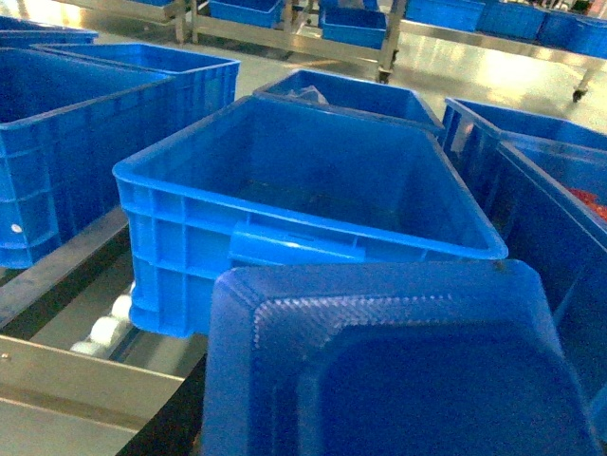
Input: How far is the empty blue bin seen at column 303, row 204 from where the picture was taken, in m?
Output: 0.671 m from the camera.
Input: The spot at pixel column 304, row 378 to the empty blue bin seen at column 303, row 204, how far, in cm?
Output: Best guess: 60.7 cm.
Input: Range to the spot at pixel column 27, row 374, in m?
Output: 0.347 m, roughly.
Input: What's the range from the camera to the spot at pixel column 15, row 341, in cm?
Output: It's 32.3 cm away.
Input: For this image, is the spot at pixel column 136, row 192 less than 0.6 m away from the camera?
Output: Yes
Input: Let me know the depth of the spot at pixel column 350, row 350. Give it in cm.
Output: The camera is 7.3 cm from the spot at pixel column 350, row 350.
